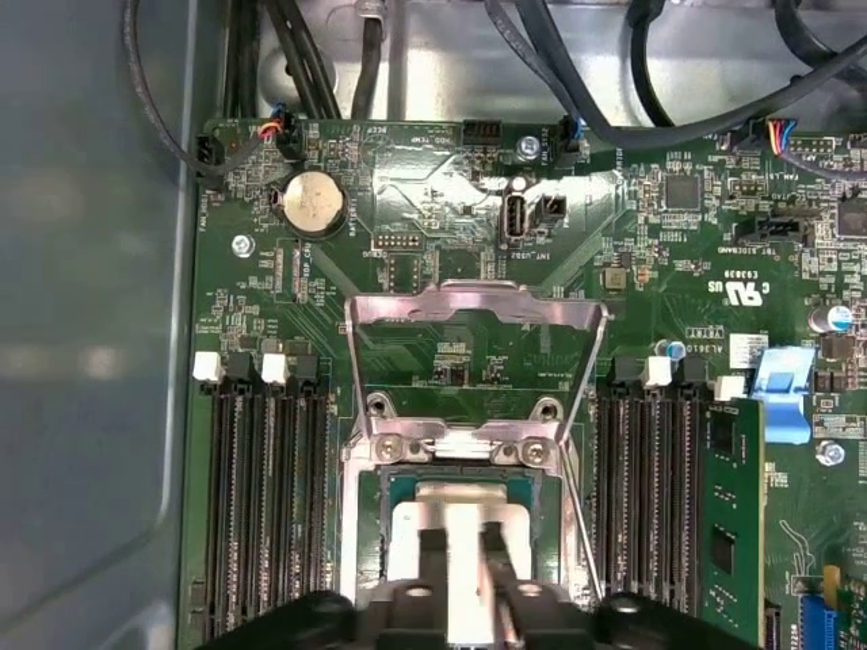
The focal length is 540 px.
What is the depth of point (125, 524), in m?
0.147
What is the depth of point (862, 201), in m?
0.178
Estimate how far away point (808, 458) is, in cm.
17.4
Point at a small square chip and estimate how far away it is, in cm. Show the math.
Position in the image: (682, 188)
Endpoints: (665, 192), (701, 192)
Span in the image = 701 - 665 = 36 px
Real span ~ 1.2 cm
Depth = focal length * real span / span in the image = 540 * 1.2 / 36 = 18.0 cm
